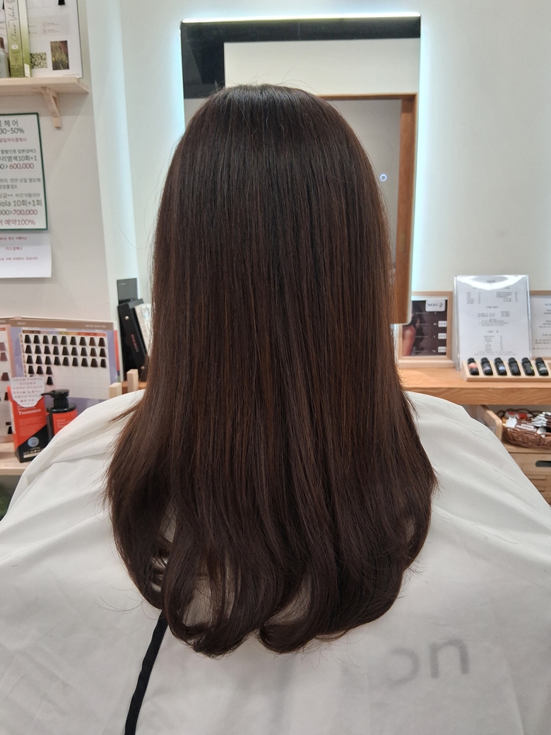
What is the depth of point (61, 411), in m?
1.374
